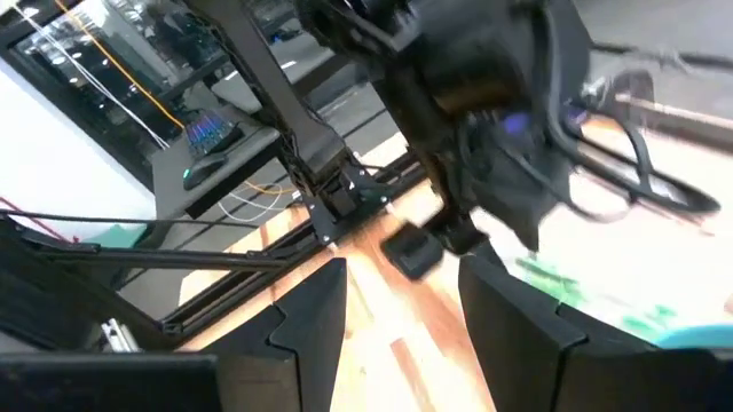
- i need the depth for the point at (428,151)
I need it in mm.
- Approximately 259 millimetres
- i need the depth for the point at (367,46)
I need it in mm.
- Approximately 221 millimetres
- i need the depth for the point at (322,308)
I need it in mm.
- Approximately 73 millimetres
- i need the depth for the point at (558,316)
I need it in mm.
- Approximately 68 millimetres
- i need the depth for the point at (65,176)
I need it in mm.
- Approximately 2913 millimetres
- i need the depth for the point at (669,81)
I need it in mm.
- Approximately 465 millimetres
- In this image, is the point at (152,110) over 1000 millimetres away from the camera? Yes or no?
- Yes
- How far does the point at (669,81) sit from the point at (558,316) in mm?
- Approximately 552 millimetres
